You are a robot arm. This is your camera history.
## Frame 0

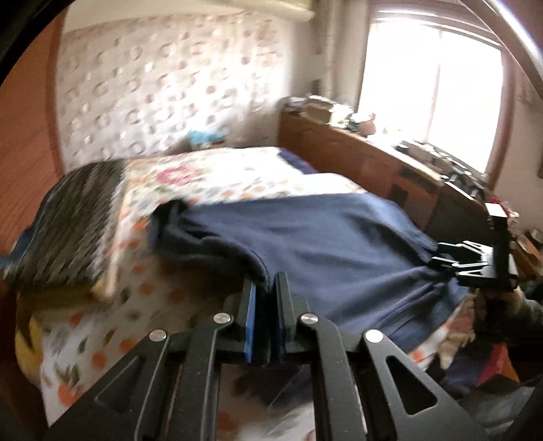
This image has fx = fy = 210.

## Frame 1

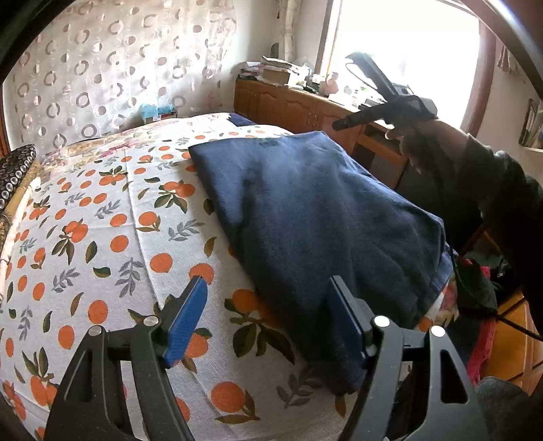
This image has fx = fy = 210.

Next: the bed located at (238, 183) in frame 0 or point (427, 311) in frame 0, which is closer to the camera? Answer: The nearer to the camera, of the bed located at (238, 183) in frame 0 and point (427, 311) in frame 0, is point (427, 311) in frame 0.
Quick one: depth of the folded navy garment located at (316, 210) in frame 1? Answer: From where the picture was taken, the folded navy garment located at (316, 210) in frame 1 is about 20.3cm away.
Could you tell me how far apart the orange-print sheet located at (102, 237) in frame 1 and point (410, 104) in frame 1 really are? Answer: The distance separating the orange-print sheet located at (102, 237) in frame 1 and point (410, 104) in frame 1 is roughly 36.1cm.
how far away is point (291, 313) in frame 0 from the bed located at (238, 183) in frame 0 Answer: The distance separating the bed located at (238, 183) in frame 0 and point (291, 313) in frame 0 is roughly 40.2cm.
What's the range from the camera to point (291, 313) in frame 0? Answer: The depth of point (291, 313) in frame 0 is 7.6cm.
